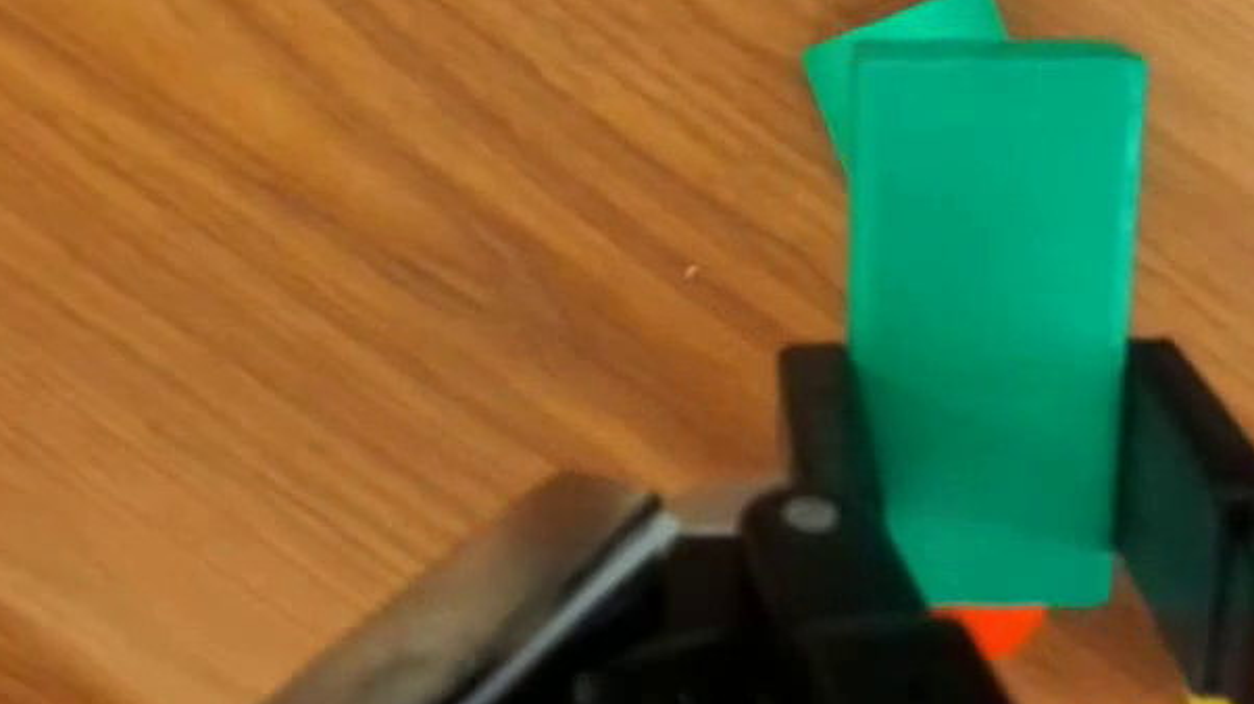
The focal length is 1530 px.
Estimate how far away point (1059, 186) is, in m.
0.159
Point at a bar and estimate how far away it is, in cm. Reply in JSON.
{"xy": [994, 236], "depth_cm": 16.1}
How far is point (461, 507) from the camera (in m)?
0.321
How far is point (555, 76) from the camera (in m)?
0.299
